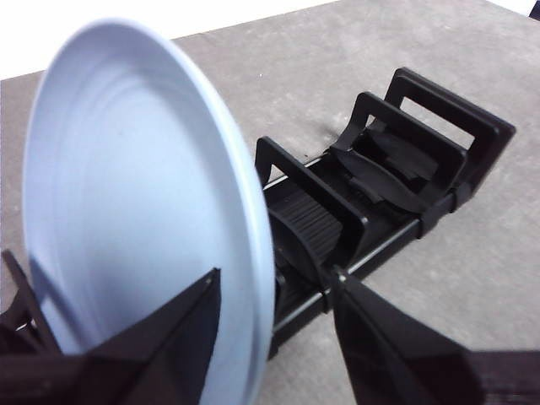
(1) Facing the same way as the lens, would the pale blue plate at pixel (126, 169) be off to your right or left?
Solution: Left
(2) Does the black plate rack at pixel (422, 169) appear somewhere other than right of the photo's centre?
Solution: No
